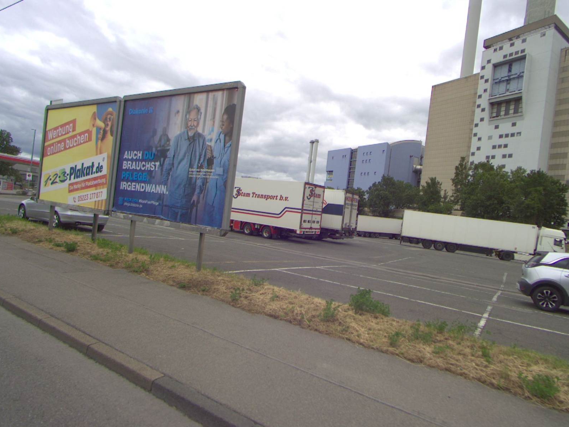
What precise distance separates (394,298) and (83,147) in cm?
867

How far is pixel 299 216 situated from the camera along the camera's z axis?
75.6 ft

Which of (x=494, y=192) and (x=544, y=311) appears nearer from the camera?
(x=544, y=311)

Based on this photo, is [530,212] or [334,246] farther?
[530,212]

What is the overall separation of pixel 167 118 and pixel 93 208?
126 inches

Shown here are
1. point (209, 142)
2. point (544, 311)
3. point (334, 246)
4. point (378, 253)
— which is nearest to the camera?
point (209, 142)

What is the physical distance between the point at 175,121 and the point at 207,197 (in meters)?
1.88

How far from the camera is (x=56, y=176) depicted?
10.3m

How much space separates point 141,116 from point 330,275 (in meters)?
6.49

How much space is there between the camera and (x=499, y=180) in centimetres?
6694

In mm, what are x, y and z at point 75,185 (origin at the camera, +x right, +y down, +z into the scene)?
(-5494, -704, 9651)

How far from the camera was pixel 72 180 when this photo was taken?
9738mm

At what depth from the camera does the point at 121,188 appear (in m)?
8.43

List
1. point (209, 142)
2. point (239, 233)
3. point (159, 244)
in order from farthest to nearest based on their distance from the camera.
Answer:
1. point (239, 233)
2. point (159, 244)
3. point (209, 142)

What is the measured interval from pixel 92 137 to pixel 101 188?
1.37m

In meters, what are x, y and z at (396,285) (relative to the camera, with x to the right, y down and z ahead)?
(3.29, 2.03, 10.04)

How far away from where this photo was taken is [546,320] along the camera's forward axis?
7.52 m

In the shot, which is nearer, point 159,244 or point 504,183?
point 159,244

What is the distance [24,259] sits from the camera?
711cm

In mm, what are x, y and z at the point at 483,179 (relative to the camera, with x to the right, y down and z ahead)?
(40683, -6669, 69477)

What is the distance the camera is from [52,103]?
10.7 m

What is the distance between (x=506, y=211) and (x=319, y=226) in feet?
185

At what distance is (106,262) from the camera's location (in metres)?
7.42
